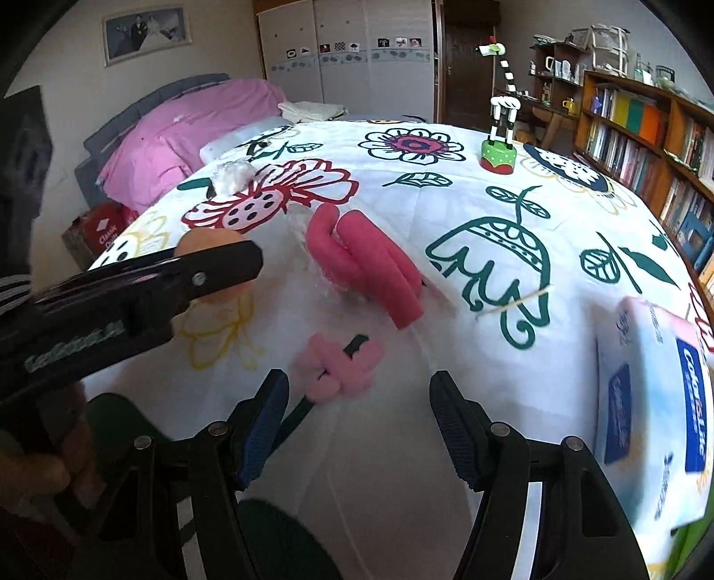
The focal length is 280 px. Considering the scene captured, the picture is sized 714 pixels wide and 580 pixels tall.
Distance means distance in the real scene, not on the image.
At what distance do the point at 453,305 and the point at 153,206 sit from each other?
427 mm

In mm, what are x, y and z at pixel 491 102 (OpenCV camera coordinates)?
(150, -224, 220)

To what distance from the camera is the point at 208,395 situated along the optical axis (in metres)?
0.130

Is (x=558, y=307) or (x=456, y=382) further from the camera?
(x=558, y=307)

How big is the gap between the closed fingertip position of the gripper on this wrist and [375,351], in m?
0.018

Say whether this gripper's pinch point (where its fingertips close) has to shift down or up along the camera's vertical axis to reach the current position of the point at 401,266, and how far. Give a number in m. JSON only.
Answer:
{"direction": "up", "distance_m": 0.055}

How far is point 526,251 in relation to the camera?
0.180m

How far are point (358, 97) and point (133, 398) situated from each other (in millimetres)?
3771

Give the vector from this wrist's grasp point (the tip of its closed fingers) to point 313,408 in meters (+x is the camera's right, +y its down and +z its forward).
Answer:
(-0.022, 0.014, -0.005)

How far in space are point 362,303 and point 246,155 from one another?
1.176 ft

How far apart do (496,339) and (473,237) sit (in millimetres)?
90

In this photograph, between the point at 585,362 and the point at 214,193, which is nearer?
the point at 585,362

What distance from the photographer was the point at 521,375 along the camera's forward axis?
4.83 inches

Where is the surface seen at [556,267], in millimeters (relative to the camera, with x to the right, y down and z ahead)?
(151, -27, 168)

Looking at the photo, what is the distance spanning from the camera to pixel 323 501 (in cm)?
9.5

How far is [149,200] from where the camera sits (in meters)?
1.054

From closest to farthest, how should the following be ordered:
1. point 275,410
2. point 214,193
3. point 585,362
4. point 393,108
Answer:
point 275,410 → point 585,362 → point 214,193 → point 393,108

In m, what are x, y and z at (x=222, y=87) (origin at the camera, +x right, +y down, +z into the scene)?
(-1.080, -1.718, 1.484)

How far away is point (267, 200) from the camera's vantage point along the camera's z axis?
0.253 metres

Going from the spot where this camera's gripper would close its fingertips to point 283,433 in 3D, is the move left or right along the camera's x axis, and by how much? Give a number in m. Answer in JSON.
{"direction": "left", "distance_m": 0.036}

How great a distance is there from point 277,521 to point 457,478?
0.268 ft

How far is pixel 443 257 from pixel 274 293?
11.6 cm

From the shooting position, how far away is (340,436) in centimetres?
11.5

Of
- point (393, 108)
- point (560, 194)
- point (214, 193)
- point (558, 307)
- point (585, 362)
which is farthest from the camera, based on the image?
point (393, 108)

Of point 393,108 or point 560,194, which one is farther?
point 393,108

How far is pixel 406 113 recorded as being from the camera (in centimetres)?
281.2

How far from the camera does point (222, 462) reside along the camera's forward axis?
6.0 centimetres
